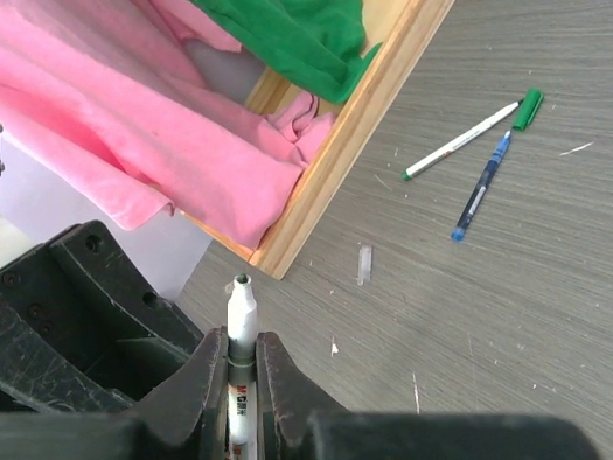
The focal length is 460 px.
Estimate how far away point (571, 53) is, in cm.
43.7
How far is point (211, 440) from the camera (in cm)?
7.6
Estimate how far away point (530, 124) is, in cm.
43.9
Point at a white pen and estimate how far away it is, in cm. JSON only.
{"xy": [506, 111], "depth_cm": 45.4}
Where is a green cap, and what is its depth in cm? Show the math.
Pixel: (534, 98)
Edges: (518, 130), (537, 90)
Size in the image = sqrt((537 - 518)^2 + (130 - 90)^2) = 44 px
Physical size: about 4.2 cm
Distance from the camera = focal length * physical size / size in the image = 460 * 4.2 / 44 = 43.9 cm
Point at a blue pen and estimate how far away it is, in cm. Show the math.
Pixel: (493, 164)
Edges: (455, 239), (510, 131)
Size in the image = sqrt((510 - 455)^2 + (239 - 131)^2) = 121 px
Physical size: about 12.0 cm
Distance from the camera = focal length * physical size / size in the image = 460 * 12.0 / 121 = 45.6 cm
